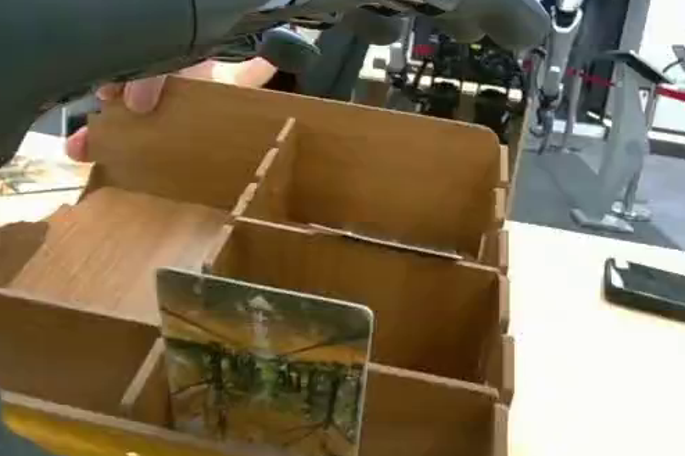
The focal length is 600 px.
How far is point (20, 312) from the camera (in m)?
0.144
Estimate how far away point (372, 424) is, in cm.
13.8
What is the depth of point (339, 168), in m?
0.253
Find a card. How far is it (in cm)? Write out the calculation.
Location: (266, 366)
Endpoints: (166, 350), (364, 388)
Span in the image = √((364 − 166)² + (388 − 350)²) = 202 px
Physical span ≈ 4.3 cm
Depth = focal length × physical span / span in the image = 600 × 4.3 / 202 = 12.8 cm
